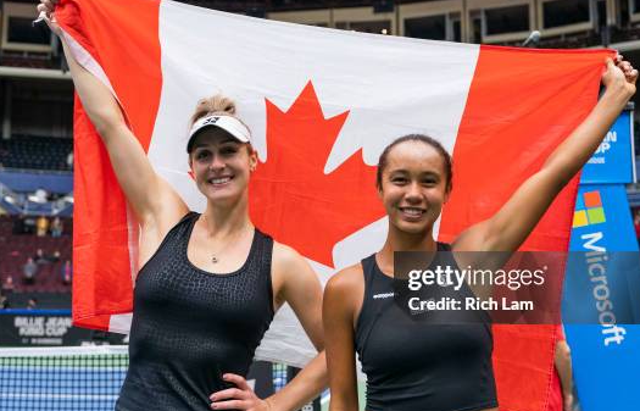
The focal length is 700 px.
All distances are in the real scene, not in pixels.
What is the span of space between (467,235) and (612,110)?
2.48 feet

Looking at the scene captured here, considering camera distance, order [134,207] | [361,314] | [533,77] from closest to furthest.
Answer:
[361,314], [134,207], [533,77]

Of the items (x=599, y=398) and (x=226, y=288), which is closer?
(x=226, y=288)

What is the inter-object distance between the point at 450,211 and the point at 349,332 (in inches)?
54.0

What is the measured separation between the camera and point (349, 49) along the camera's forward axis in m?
3.66

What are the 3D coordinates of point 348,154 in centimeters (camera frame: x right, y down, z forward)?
(14, -26, 359)

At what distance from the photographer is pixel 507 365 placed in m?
3.21

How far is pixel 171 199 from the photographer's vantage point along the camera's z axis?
8.93 ft

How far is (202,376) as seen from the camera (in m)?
2.27

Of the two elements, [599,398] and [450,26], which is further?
[450,26]

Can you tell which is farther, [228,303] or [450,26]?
[450,26]

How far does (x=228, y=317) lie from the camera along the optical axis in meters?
2.26

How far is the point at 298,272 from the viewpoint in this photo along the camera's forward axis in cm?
245

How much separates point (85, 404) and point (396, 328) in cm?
736

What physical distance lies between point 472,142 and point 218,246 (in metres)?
1.63

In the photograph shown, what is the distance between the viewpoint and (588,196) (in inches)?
166

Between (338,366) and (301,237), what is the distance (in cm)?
133

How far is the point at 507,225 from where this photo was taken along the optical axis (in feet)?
7.39

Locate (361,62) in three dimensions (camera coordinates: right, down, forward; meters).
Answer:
(0.22, -0.74, 3.65)

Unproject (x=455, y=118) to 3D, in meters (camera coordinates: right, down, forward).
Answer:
(0.69, -0.44, 3.58)

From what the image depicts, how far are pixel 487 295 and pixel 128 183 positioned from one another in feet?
4.84

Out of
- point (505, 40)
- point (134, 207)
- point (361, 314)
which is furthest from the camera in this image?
point (505, 40)

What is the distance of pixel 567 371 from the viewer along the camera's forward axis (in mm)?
4633
